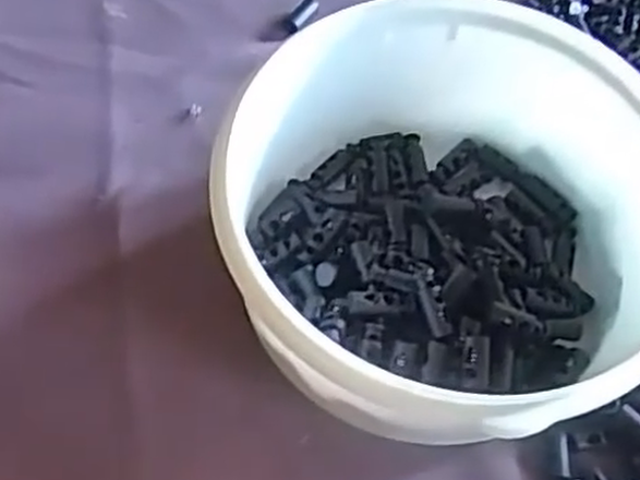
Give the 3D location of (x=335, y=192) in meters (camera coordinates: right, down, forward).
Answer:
(0.006, -0.019, 0.346)

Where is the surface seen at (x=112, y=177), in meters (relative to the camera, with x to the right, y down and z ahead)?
(-0.088, -0.026, 0.348)

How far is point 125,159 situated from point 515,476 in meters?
0.20

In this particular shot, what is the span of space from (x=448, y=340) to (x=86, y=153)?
0.563ft

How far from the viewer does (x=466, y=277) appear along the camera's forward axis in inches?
11.94

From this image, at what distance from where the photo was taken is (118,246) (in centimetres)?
33.8

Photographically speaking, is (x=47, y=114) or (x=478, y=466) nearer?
(x=478, y=466)

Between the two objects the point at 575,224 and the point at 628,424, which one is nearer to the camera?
the point at 628,424

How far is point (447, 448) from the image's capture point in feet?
1.00

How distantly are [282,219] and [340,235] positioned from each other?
0.080 ft

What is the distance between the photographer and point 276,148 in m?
0.34

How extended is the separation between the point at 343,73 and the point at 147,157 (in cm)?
9.3

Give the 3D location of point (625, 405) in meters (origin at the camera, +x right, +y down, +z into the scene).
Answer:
(0.112, 0.061, 0.307)

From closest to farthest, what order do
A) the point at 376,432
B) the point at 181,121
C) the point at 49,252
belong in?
1. the point at 376,432
2. the point at 49,252
3. the point at 181,121

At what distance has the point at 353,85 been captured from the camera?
13.36 inches

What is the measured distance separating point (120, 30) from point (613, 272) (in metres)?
0.25

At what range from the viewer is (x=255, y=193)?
33.8 cm

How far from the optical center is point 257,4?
0.42 meters

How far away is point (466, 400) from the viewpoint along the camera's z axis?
242 millimetres

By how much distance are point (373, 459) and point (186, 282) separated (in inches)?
4.05

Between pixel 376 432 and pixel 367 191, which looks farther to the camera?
pixel 367 191

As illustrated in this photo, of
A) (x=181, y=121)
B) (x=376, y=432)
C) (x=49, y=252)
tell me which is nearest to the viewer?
(x=376, y=432)

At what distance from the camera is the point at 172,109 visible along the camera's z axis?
0.37 m
